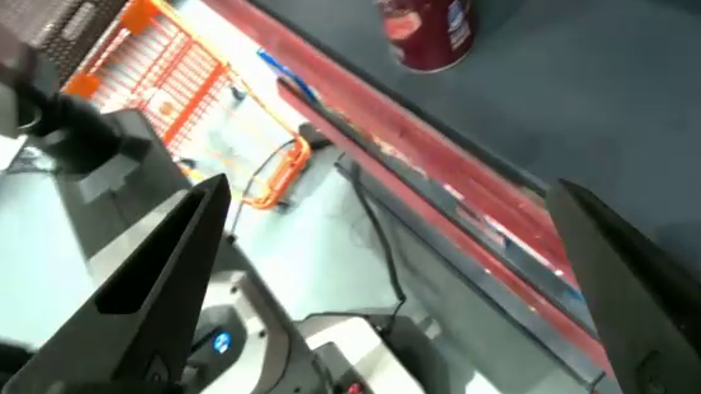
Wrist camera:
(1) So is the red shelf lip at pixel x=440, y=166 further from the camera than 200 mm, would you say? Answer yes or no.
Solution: Yes
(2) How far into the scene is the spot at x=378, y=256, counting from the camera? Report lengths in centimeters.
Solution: 151.0 cm
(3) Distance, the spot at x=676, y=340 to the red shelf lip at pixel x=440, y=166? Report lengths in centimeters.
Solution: 24.8 cm
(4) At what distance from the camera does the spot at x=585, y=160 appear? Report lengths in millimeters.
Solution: 253 mm
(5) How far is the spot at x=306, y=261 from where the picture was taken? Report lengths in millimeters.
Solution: 1682 mm
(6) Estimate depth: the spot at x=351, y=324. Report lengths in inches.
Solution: 47.1 in
